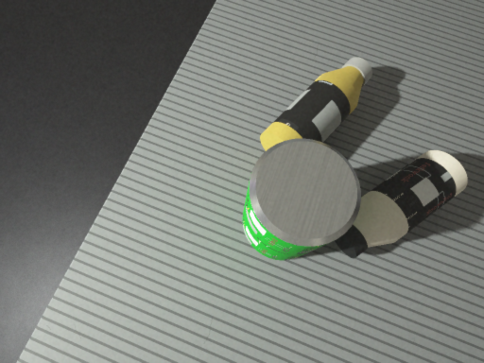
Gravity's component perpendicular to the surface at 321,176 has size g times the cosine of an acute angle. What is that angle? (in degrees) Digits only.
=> 0
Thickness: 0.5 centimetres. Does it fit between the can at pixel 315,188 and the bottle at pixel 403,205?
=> Yep
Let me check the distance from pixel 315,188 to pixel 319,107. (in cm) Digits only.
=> 11.9
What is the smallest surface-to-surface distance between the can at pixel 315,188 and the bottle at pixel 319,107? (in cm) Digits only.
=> 1.1
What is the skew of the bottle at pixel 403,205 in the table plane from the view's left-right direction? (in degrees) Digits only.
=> 34
